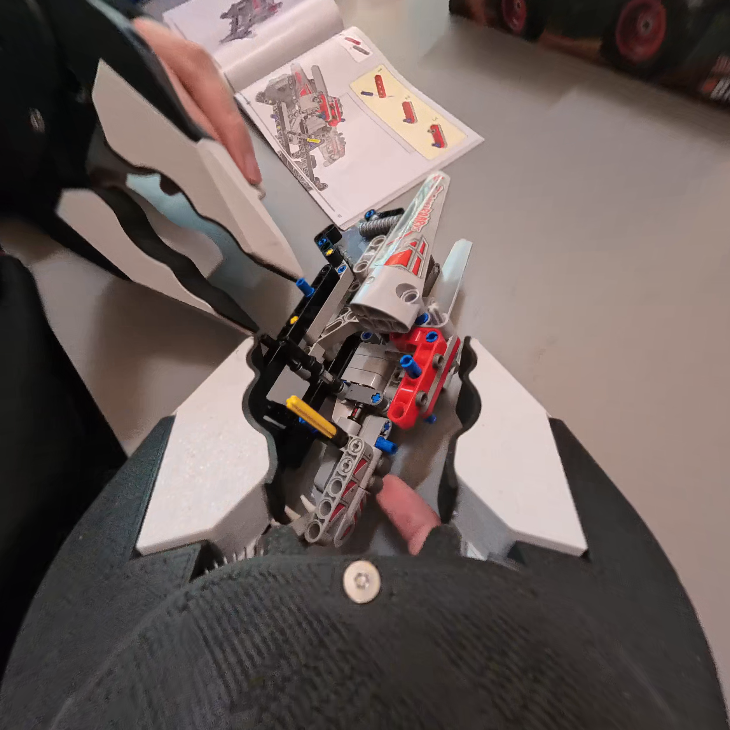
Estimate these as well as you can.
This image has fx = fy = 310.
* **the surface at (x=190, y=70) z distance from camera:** 142 mm
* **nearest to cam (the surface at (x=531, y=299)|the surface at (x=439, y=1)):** The surface at (x=531, y=299)
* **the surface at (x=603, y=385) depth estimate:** 169 mm
